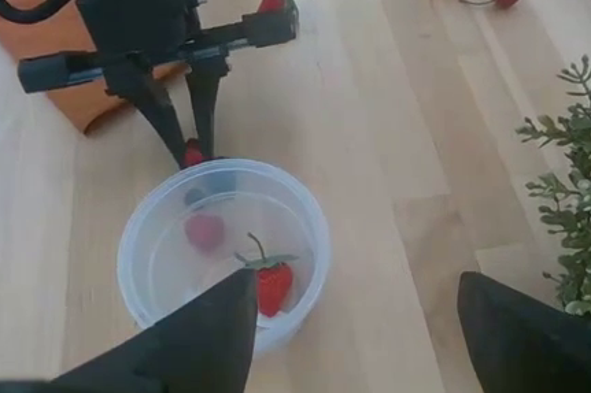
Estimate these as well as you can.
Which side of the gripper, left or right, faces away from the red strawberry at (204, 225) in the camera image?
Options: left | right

right

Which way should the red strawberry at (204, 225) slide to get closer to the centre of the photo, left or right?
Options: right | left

right

